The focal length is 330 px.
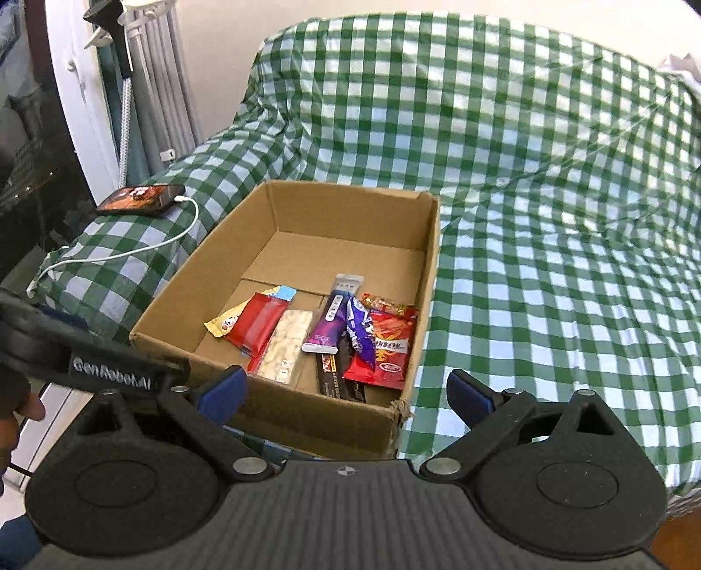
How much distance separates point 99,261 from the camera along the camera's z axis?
1.064ft

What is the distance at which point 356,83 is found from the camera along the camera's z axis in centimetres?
64.3

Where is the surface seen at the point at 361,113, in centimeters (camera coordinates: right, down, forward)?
(3.4, -41.4, 67.6)

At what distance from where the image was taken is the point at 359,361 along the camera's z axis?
34.5 cm

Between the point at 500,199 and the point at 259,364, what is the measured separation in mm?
596

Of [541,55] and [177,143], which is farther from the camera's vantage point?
[177,143]

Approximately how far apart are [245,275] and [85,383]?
1.270 ft

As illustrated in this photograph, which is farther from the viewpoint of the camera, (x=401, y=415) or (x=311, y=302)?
(x=311, y=302)

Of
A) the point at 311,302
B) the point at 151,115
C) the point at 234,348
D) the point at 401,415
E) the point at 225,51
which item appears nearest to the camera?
the point at 401,415

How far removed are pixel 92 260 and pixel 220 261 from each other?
182mm

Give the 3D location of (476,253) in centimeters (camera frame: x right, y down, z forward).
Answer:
(22.7, -7.0, 54.1)

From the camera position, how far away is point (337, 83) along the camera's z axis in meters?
0.65

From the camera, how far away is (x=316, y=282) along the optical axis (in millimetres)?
478

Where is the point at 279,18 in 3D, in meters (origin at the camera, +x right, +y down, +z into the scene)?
(-0.193, -0.789, 0.679)

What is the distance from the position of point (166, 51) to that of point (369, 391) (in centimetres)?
114.7

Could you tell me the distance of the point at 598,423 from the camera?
67mm

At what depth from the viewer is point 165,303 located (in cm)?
33.1

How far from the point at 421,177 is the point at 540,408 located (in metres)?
0.70

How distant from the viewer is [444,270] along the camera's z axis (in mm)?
525

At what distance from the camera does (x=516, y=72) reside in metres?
0.53

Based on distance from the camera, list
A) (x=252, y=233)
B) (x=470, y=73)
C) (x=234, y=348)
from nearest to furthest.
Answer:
(x=234, y=348), (x=252, y=233), (x=470, y=73)

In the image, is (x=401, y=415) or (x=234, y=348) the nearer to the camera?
(x=401, y=415)

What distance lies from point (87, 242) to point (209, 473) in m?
0.47
